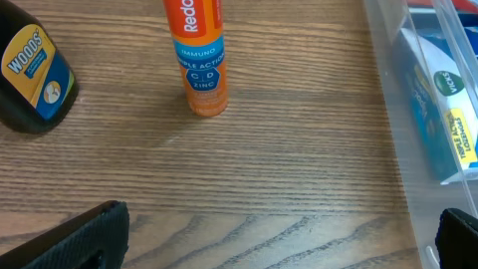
Measured left/right from the fingertips, the small dark bottle sits 139 millimeters left.
To line up on the small dark bottle, the camera view shows the gripper should go up.
Depth-wise, along the approach, the small dark bottle lies in front of the fingers by 87 millimeters.
